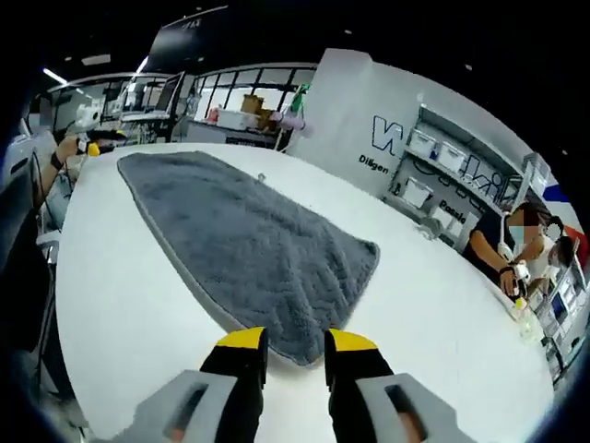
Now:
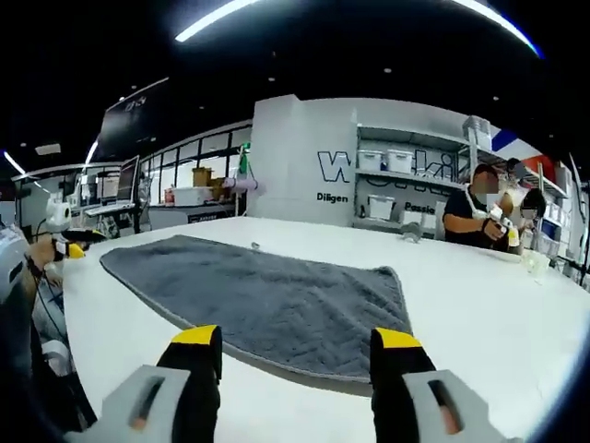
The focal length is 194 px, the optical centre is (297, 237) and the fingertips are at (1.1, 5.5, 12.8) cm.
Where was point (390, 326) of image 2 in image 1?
[330, 301]
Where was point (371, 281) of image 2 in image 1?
[349, 250]
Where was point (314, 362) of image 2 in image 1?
[227, 294]
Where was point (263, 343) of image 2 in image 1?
[199, 259]
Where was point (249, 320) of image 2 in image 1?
[203, 234]
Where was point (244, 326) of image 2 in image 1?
[196, 238]
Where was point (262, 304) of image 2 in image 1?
[227, 226]
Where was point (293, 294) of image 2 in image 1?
[262, 229]
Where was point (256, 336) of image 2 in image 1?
[200, 250]
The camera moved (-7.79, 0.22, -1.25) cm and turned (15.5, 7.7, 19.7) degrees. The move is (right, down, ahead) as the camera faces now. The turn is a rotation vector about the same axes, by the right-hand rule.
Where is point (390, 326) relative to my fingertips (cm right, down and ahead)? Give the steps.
Same point in image 1: (330, 301)
Lens distortion: too large to triangulate
Depth by eye ≈ 21.4 cm
Right of the camera ≈ 12.2 cm
Down from the camera ≈ 11.6 cm
From the fingertips = (right, down, depth) - fingertips = (12.2, 11.6, 21.4) - (1.1, 5.5, 12.8) = (11.1, 6.1, 8.6) cm
Between the fingers? no
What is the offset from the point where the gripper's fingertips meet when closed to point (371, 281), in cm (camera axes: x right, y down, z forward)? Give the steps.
Same point in image 1: (349, 250)
Lens distortion: too large to triangulate
Depth by eye ≈ 35.4 cm
Right of the camera ≈ 14.4 cm
Down from the camera ≈ 8.5 cm
From the fingertips = (right, down, depth) - fingertips = (14.4, 8.5, 35.4) - (1.1, 5.5, 12.8) = (13.3, 3.0, 22.6) cm
Between the fingers? no
